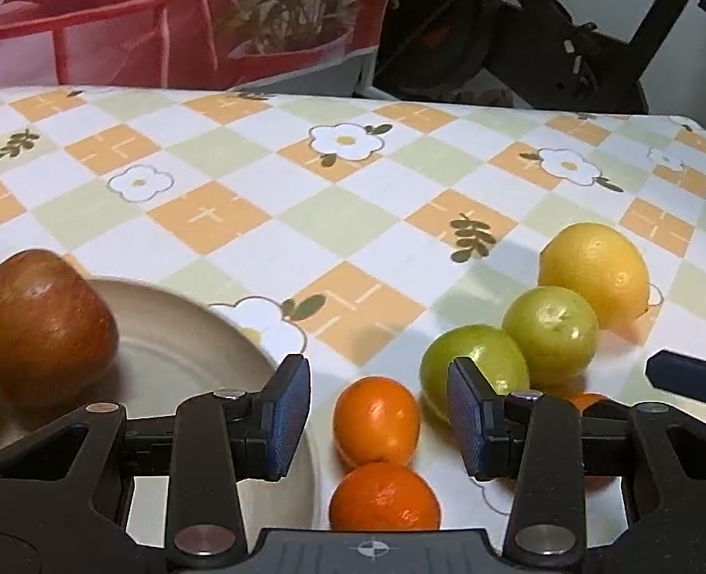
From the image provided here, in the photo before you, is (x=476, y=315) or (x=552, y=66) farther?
(x=552, y=66)

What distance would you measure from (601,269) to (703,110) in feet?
4.17

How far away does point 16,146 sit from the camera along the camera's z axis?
0.37 metres

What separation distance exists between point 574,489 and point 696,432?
29mm

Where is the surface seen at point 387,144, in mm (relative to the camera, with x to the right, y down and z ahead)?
(26, -107, 426)

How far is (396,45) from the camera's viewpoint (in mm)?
1375

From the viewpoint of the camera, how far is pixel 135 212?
333 mm

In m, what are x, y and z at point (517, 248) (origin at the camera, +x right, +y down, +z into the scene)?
(0.103, -0.023, 0.351)

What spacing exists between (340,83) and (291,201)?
1045 millimetres

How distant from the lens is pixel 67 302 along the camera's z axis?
20.2 centimetres

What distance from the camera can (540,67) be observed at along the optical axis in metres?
1.22

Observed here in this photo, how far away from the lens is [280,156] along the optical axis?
39.6 cm

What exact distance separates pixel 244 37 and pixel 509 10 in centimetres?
61.6

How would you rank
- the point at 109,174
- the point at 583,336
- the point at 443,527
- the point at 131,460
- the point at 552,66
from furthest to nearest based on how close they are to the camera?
1. the point at 552,66
2. the point at 109,174
3. the point at 583,336
4. the point at 443,527
5. the point at 131,460

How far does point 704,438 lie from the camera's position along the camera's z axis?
8.1 cm

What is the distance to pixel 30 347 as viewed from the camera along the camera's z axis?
193 millimetres

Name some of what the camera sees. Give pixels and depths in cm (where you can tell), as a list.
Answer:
- beige plate [201,337]: 24.9 cm
- brownish apple [42,321]: 19.6 cm
- exercise bike [542,19]

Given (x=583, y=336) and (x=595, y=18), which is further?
(x=595, y=18)
